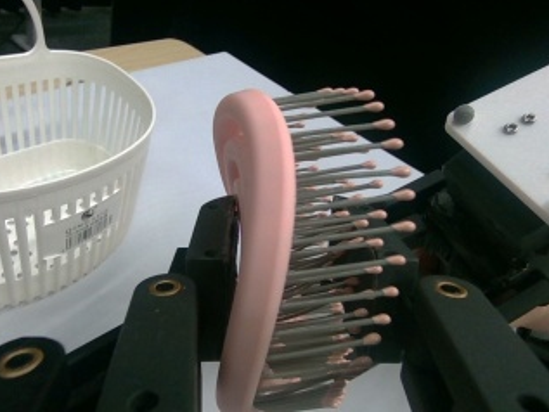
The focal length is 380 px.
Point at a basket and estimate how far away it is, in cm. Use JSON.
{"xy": [18, 130], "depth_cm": 25.9}
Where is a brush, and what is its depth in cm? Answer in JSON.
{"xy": [283, 173], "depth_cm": 6.6}
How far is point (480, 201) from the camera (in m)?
0.137
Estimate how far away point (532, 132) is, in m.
0.120
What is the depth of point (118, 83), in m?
0.261
